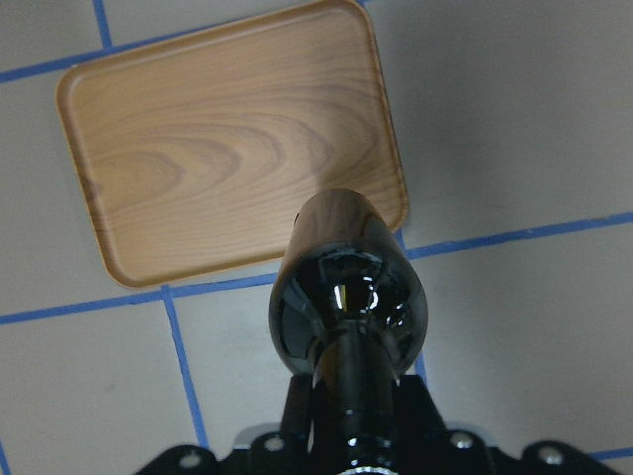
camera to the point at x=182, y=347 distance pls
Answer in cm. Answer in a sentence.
The distance from the camera to the point at x=182, y=347 is 48.4 cm.

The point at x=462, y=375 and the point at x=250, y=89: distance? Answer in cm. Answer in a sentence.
Taking depth into account, the point at x=462, y=375 and the point at x=250, y=89 are 35.3 cm apart.

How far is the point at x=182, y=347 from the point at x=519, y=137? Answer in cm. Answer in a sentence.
The estimated distance from the point at x=519, y=137 to the point at x=182, y=347 is 39.7 cm.

